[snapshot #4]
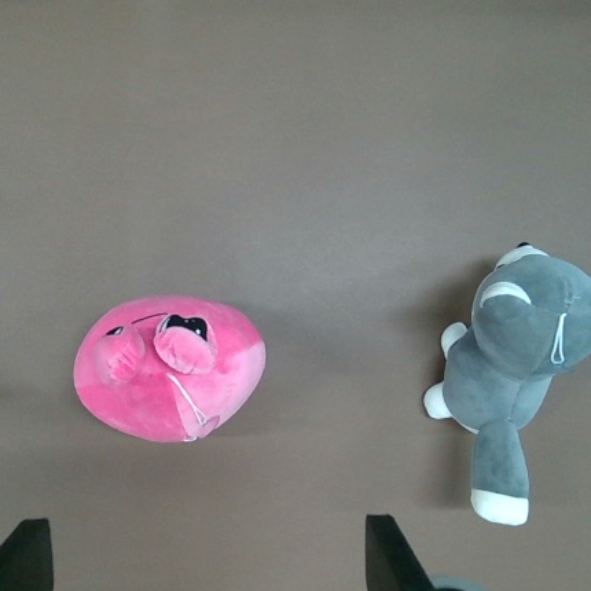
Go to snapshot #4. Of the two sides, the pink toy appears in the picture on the left.
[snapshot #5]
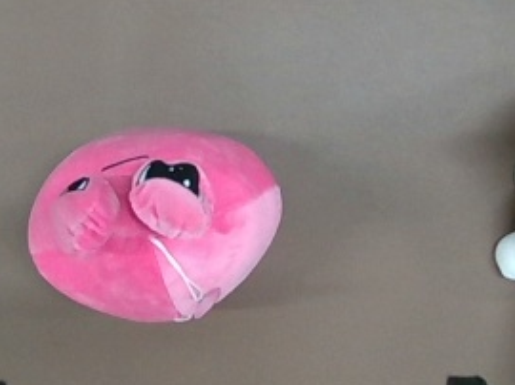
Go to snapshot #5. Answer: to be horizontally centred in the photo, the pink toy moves right.
